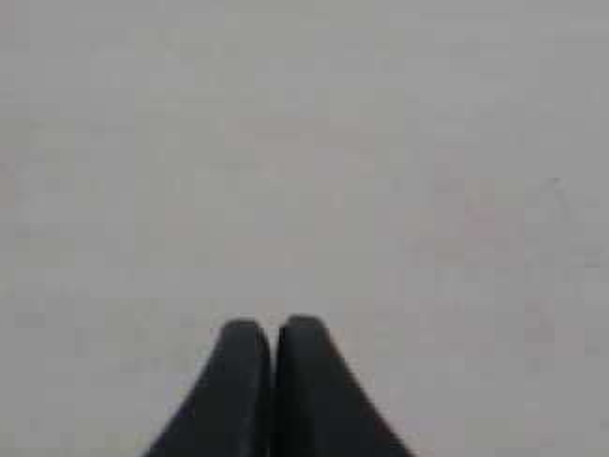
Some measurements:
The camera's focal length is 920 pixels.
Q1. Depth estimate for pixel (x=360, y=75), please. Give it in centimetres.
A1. 51.1

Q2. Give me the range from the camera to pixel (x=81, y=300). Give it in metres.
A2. 0.367

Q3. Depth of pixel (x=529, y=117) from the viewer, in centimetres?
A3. 48.9

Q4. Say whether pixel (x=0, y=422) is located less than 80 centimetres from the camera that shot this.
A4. yes

